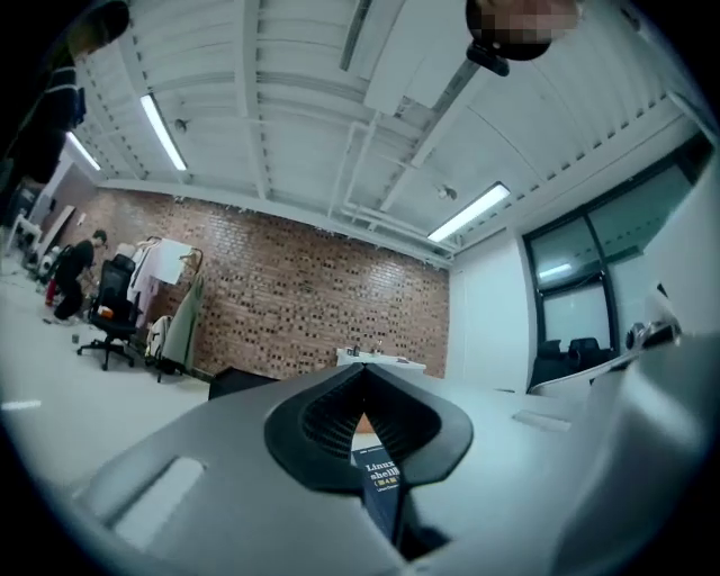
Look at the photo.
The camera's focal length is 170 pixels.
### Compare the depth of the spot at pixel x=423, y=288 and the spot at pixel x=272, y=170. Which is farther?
the spot at pixel x=423, y=288

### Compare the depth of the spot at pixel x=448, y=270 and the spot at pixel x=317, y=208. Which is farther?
the spot at pixel x=448, y=270

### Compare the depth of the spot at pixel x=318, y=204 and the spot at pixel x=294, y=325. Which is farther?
the spot at pixel x=318, y=204

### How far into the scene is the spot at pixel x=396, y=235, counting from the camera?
2.73 m

